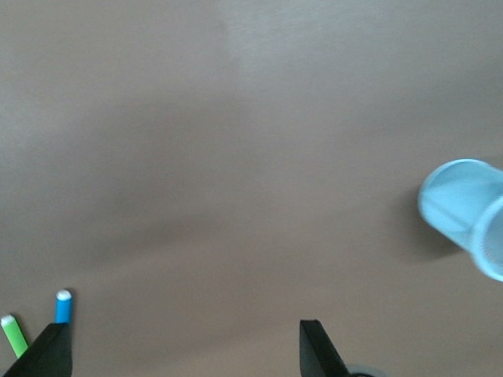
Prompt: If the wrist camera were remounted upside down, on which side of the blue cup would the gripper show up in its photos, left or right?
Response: Right

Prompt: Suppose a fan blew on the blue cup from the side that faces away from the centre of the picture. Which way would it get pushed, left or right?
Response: Left

